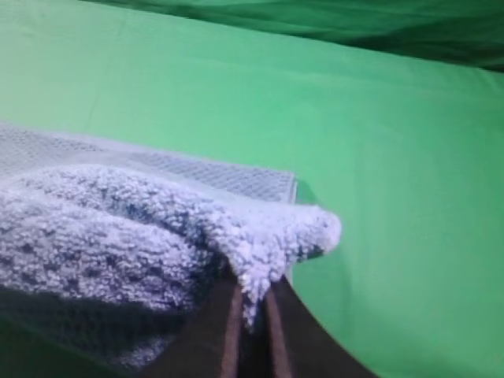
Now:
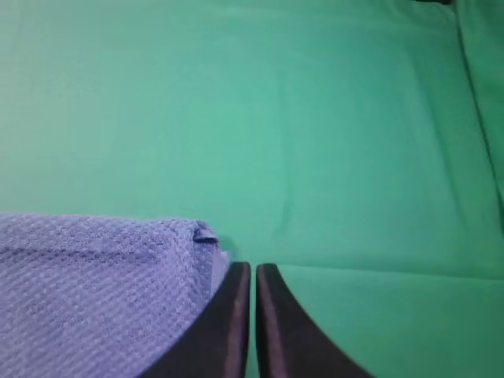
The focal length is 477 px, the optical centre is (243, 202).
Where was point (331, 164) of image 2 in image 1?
[415, 241]
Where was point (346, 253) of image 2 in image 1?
[425, 345]
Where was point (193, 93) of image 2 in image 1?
[271, 153]
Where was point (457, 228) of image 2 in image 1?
out of view
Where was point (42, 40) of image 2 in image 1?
[130, 91]
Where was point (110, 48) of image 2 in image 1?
[194, 103]
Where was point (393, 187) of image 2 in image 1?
[485, 274]
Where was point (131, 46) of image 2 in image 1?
[214, 102]
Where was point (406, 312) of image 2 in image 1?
out of view
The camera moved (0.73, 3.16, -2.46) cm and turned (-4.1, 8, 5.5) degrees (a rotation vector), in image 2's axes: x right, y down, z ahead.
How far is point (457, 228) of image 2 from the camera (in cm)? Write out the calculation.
Match in image 1: out of view, so can't triangulate
Depth by eye ≈ 53.0 cm
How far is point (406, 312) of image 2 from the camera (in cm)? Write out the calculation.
Match in image 1: out of view, so can't triangulate
Depth by eye ≈ 48.6 cm
